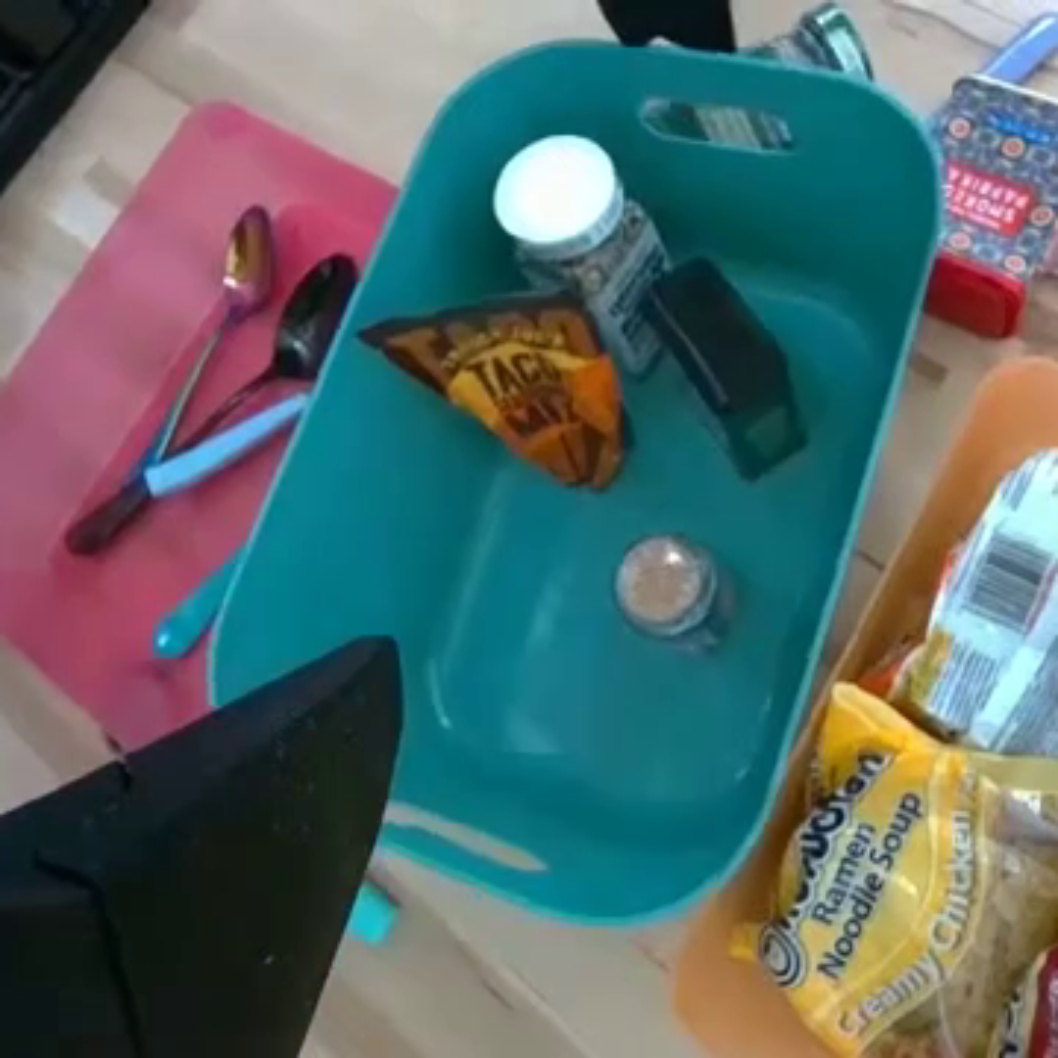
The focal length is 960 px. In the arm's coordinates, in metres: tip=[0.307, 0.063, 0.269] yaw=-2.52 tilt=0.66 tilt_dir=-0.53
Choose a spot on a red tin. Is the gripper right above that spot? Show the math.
Red tin: at (1006, 163)
Going straight down, the gripper lands at: (899, 731)
Error right in the image ≈ 0.051 m
Error up in the image ≈ 0.215 m
Image right, in the arm's axes = (cos(yaw), sin(yaw)) = (cos(-2.52), sin(-2.52)) = (-0.813, -0.582)
Image up, in the arm's axes = (-sin(yaw), cos(yaw)) = (0.582, -0.813)
Move = error right × image right + error up × image up = 0.051 × (-0.813, -0.582) + 0.215 × (0.582, -0.813) = (0.084, -0.204) m
Goal = tip + move = (0.307, 0.063) + (0.084, -0.204) = (0.391, -0.141) m
Length of the move = √(0.084² + (-0.204)²) = 0.221 m
Lined up (within 0.02 m)? 0.221 ≥ 0.02, so no
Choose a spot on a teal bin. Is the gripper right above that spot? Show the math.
Teal bin: at (583, 559)
Going straight down, the gripper lands at: (899, 731)
Error right in the image ≈ -0.133 m
Error up in the image ≈ 0.074 m
Image right, in the arm's axes = (cos(yaw), sin(yaw)) = (cos(-2.52), sin(-2.52)) = (-0.813, -0.582)
Image up, in the arm's axes = (-sin(yaw), cos(yaw)) = (0.582, -0.813)
Move = error right × image right + error up × image up = -0.133 × (-0.813, -0.582) + 0.074 × (0.582, -0.813) = (0.151, 0.017) m
Goal = tip + move = (0.307, 0.063) + (0.151, 0.017) = (0.458, 0.080) m
Length of the move = √(0.151² + 0.017²) = 0.152 m
Lined up (within 0.02 m)? 0.152 ≥ 0.02, so no
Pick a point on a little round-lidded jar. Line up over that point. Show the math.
Little round-lidded jar: at (668, 589)
Going straight down, the gripper lands at: (899, 731)
Error right in the image ≈ -0.083 m
Error up in the image ≈ 0.053 m
Image right, in the arm's axes = (cos(yaw), sin(yaw)) = (cos(-2.52), sin(-2.52)) = (-0.813, -0.582)
Image up, in the arm's axes = (-sin(yaw), cos(yaw)) = (0.582, -0.813)
Move = error right × image right + error up × image up = -0.083 × (-0.813, -0.582) + 0.053 × (0.582, -0.813) = (0.098, 0.005) m
Goal = tip + move = (0.307, 0.063) + (0.098, 0.005) = (0.405, 0.068) m
Length of the move = √(0.098² + 0.005²) = 0.098 m
Lined up before moving (within 0.02 m)? 0.098 ≥ 0.02, so no
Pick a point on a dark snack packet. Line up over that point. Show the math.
Dark snack packet: at (530, 389)
Going straight down, the gripper lands at: (899, 731)
Error right in the image ≈ -0.126 m
Error up in the image ≈ 0.125 m
Image right, in the arm's axes = (cos(yaw), sin(yaw)) = (cos(-2.52), sin(-2.52)) = (-0.813, -0.582)
Image up, in the arm's axes = (-sin(yaw), cos(yaw)) = (0.582, -0.813)
Move = error right × image right + error up × image up = -0.126 × (-0.813, -0.582) + 0.125 × (0.582, -0.813) = (0.175, -0.028) m
Goal = tip + move = (0.307, 0.063) + (0.175, -0.028) = (0.482, 0.035) m
Length of the move = √(0.175² + (-0.028)²) = 0.177 m
Lined up before moving (within 0.02 m)? 0.177 ≥ 0.02, so no
